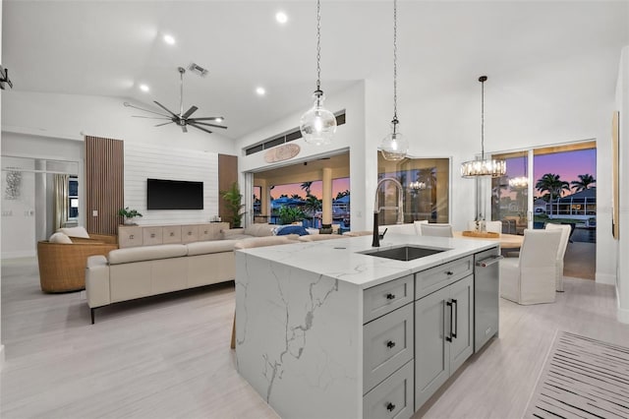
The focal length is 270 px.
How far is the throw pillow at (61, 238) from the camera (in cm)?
380.7
